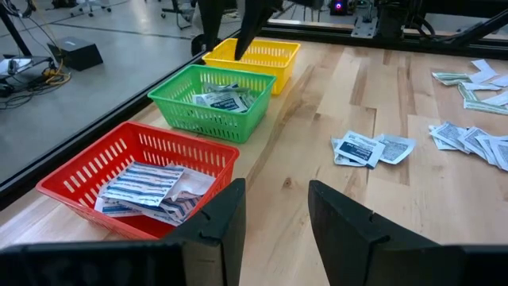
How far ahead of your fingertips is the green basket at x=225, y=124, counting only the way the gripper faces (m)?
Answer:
approx. 0.222 metres
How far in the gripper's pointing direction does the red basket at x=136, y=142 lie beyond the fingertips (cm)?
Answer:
approx. 19.1 centimetres
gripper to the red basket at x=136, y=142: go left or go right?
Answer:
left
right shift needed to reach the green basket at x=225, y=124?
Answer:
no
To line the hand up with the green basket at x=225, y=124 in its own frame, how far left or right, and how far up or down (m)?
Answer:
0.051 metres left; 0.032 metres down
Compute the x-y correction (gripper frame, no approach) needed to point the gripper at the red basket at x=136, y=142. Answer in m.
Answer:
0.153 metres left; 0.046 metres down
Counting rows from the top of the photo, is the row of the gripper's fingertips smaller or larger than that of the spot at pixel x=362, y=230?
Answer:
smaller
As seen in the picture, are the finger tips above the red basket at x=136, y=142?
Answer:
no
